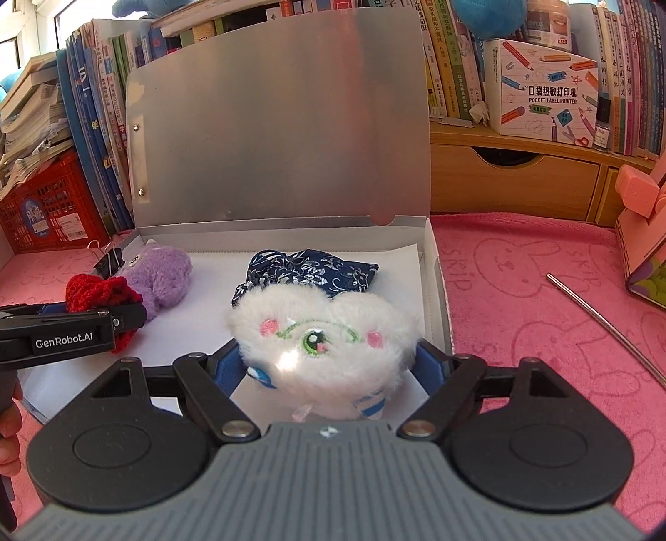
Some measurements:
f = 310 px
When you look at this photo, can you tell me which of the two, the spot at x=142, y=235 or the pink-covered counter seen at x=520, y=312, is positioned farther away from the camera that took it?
spot at x=142, y=235
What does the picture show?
A black gripper with blue tips holds a fluffy white toy in front of an open box containing a few soft items, with shelves of books behind it.
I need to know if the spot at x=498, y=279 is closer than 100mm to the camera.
no
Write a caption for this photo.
A robot gripper holds a fluffy white plush toy over an open box on a pink-covered table.
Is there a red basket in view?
Yes, there is a red basket on the left with books and papers piled on it.
